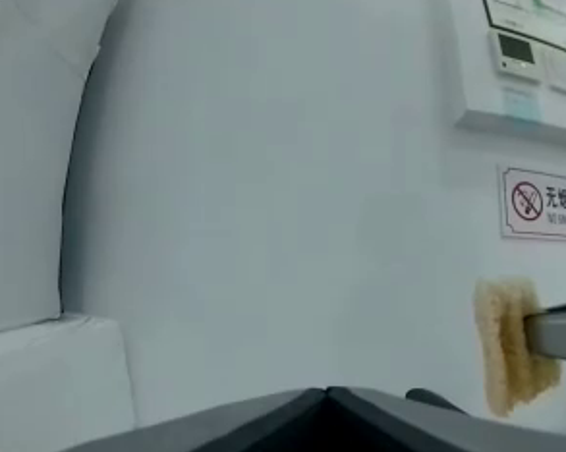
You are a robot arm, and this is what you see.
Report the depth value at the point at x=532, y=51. Somewhere near 35.7 cm.
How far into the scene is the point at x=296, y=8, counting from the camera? 44.9 cm from the camera.
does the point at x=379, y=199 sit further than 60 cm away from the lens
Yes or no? No
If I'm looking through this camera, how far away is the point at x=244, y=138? About 41.8 cm from the camera.
